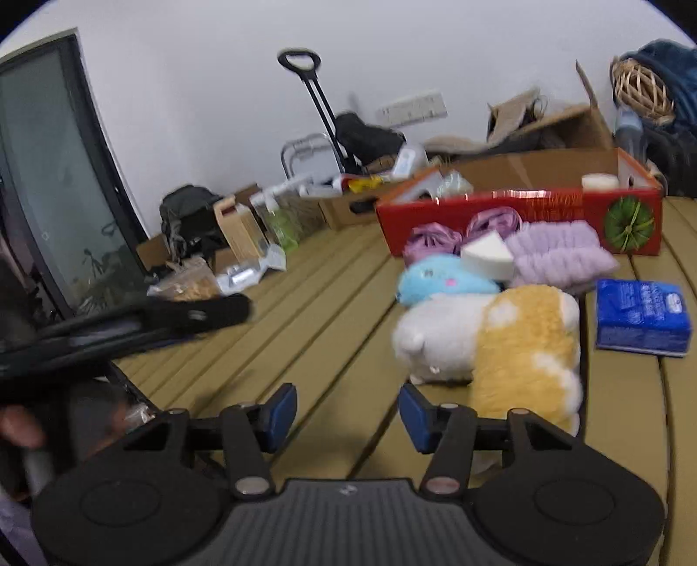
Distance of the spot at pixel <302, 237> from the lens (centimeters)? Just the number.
66.1
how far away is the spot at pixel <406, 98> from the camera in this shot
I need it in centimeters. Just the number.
92.8
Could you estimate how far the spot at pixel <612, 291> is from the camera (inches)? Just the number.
6.7
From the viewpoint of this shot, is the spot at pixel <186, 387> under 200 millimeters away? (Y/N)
N
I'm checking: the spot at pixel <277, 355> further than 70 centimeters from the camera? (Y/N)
N
